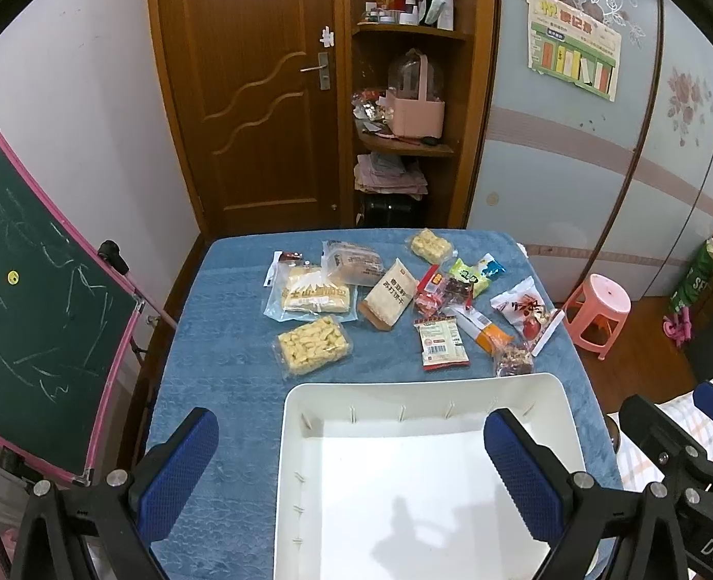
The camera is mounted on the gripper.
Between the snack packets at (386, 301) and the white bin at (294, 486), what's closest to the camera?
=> white bin
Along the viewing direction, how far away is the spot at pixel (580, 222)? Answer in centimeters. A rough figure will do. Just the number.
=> 108
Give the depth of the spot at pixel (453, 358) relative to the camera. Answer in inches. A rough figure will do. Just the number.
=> 17
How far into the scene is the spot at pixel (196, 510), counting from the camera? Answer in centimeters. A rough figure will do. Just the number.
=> 27
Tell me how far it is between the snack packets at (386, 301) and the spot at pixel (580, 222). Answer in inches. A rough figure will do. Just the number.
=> 45
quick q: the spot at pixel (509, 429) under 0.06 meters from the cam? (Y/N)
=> N
